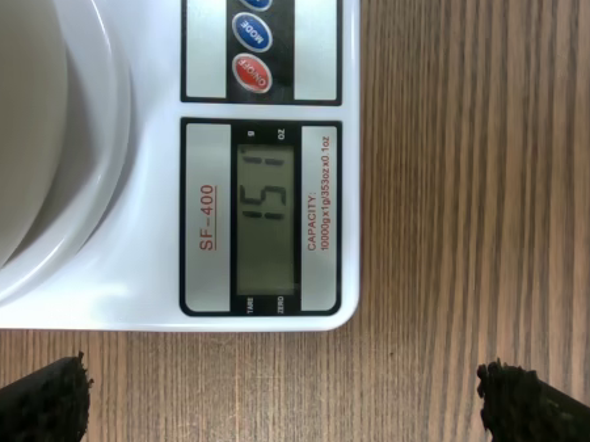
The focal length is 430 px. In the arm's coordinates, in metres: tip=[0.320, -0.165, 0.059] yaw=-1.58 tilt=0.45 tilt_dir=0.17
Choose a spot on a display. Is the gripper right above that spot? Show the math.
Display: pixel (270, 180)
Going straight down, the gripper lands at: (307, 328)
Offset right in the image ≈ -0.013 m
Offset up in the image ≈ 0.051 m
Image right, in the arm's axes = (cos(yaw), sin(yaw)) = (cos(-1.58), sin(-1.58)) = (-0.009, -1.000)
Image up, in the arm's axes = (-sin(yaw), cos(yaw)) = (1.000, -0.009)
Move = offset right × image right + offset up × image up = -0.013 × (-0.009, -1.000) + 0.051 × (1.000, -0.009) = (0.051, 0.013) m
Target = tip + move = (0.320, -0.165) + (0.051, 0.013) = (0.371, -0.152) m
Distance to move = √(0.051² + 0.013²) = 0.053 m
Lined up (within 0.02 m)? 0.053 ≥ 0.02, so no
